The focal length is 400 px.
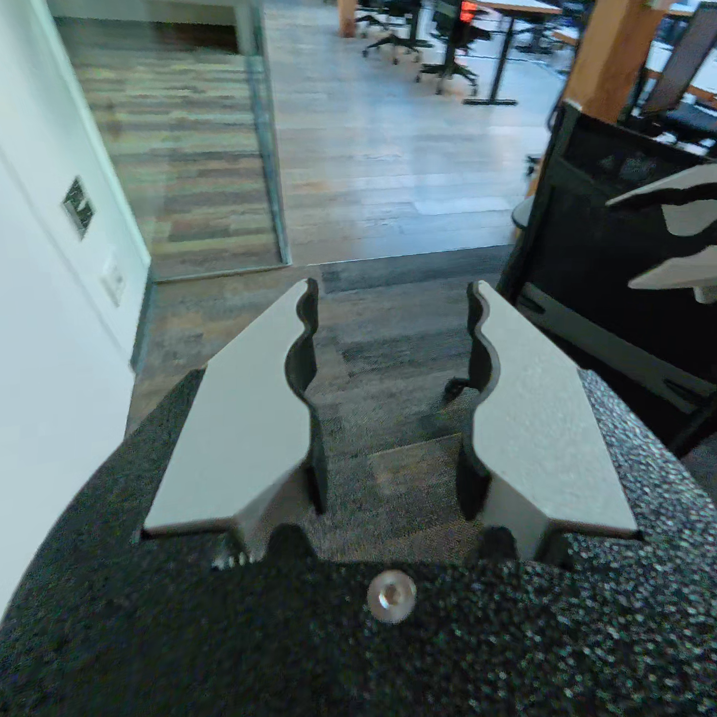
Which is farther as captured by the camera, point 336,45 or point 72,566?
point 336,45

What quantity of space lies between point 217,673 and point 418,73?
204.43 inches

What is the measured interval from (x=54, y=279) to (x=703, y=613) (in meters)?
1.24

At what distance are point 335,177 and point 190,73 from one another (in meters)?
1.26

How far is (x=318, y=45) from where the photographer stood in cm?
454.7

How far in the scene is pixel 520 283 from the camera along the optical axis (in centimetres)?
84.5

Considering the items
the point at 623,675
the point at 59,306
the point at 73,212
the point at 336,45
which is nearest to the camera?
the point at 623,675

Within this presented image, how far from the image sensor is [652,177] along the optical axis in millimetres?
477

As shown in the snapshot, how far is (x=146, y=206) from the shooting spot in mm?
1623

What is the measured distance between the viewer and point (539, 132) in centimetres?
311.9

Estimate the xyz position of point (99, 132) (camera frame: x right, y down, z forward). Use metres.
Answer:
(-0.846, -0.763, 1.336)

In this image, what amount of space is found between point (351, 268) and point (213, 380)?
179.4cm

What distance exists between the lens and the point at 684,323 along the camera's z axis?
0.61 m

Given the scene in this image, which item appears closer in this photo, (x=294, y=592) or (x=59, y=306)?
(x=294, y=592)

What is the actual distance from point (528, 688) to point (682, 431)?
0.93 meters

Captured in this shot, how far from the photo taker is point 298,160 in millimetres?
2534

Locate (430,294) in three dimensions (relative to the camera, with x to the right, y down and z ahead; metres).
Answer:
(0.338, -0.302, 1.738)

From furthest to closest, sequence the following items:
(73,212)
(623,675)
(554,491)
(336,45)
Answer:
(336,45) → (73,212) → (554,491) → (623,675)

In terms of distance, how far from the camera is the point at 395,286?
176.7cm

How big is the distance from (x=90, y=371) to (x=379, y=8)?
489.0 cm

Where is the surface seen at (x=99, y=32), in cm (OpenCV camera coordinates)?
(-73.2, -94.6, 112.7)

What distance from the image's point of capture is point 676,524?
0.06 m

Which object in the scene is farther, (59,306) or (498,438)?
(59,306)
